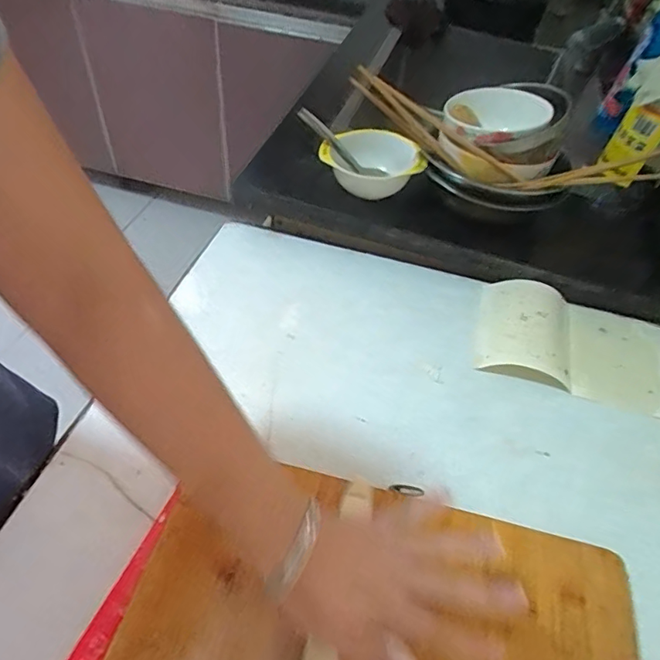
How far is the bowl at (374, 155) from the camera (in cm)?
69.0
